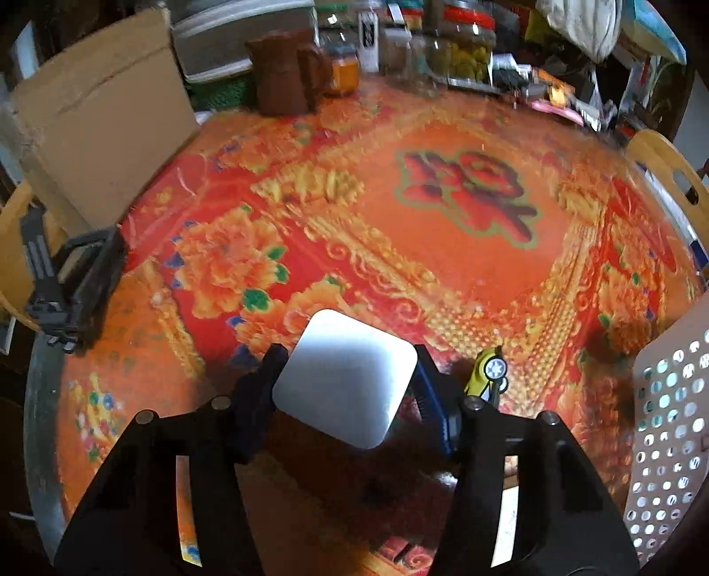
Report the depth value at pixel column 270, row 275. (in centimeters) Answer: Looks like 17.1 centimeters.
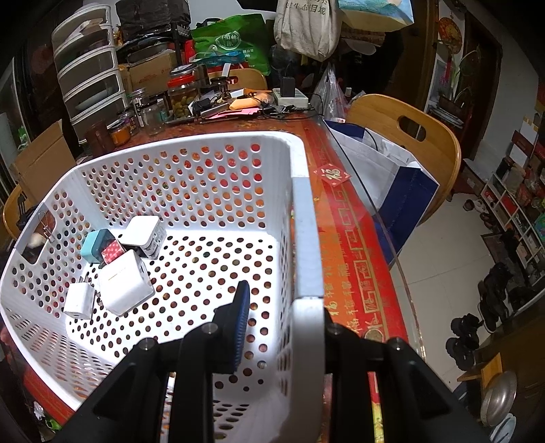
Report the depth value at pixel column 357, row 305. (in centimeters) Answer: Looks like 19.3 centimeters.
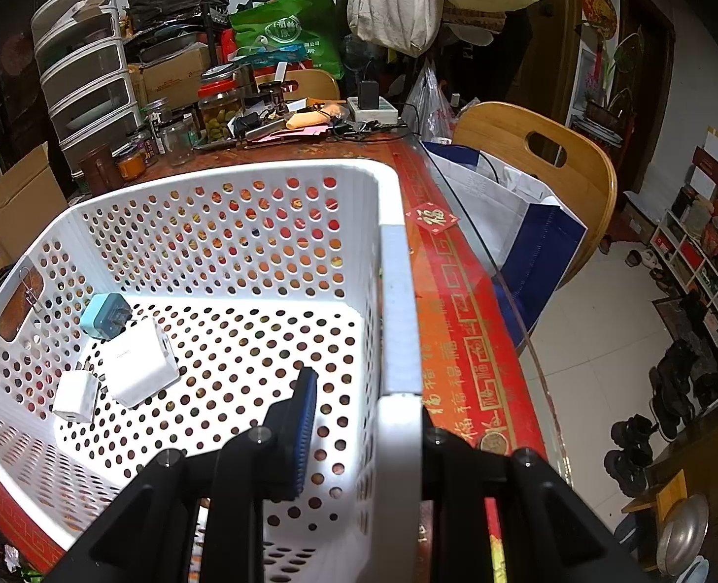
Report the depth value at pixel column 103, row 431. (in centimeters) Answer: Looks like 15.6 centimeters.
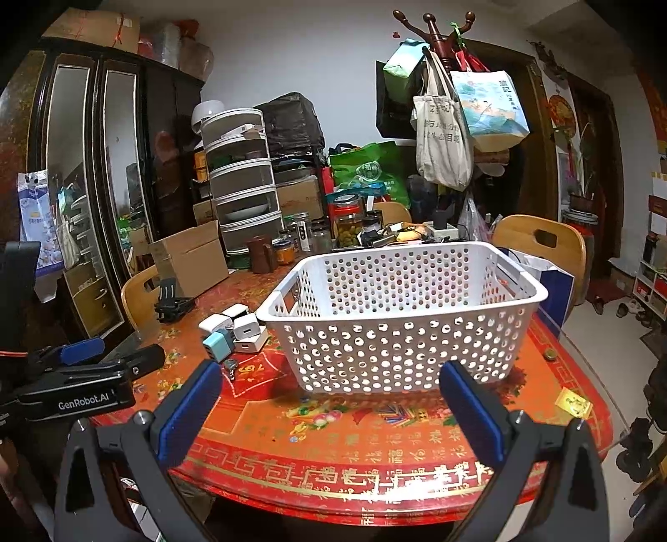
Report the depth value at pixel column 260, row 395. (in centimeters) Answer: Looks like 32.0 centimeters.
